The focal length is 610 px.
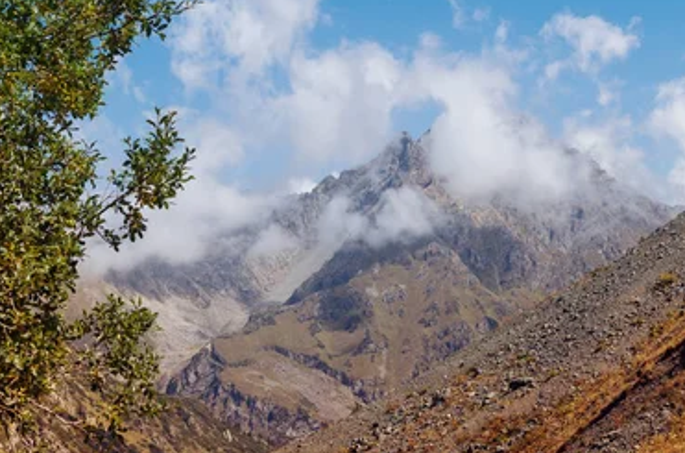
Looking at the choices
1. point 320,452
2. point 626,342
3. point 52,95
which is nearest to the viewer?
point 52,95

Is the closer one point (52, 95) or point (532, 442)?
point (52, 95)

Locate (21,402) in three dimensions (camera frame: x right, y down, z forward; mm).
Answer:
(-4454, 2443, 8703)

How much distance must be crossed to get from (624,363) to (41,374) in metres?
38.8

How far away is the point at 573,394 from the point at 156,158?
36104mm

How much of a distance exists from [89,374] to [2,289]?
90.1 inches

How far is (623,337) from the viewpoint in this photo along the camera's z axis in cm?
4458

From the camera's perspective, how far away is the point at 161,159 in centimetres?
1091

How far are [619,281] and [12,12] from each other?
56.1 metres

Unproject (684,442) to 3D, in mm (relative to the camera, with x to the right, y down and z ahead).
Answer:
(13617, 8601, 23594)

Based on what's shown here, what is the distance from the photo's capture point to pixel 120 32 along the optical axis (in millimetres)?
11801

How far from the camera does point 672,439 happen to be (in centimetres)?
2459

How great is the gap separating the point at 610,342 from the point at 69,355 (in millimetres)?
43114

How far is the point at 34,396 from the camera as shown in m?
9.00

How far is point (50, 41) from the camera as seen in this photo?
10251mm

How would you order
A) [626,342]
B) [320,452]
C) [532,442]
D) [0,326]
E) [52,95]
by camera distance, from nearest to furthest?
[0,326], [52,95], [532,442], [626,342], [320,452]

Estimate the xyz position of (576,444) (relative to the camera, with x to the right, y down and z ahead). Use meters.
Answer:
(12.07, 11.19, 30.70)

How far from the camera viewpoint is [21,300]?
847 cm

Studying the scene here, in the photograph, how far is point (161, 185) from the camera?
10.8 metres

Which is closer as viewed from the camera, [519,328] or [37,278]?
[37,278]

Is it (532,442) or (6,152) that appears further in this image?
(532,442)

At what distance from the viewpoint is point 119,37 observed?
468 inches

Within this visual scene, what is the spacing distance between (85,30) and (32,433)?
665cm
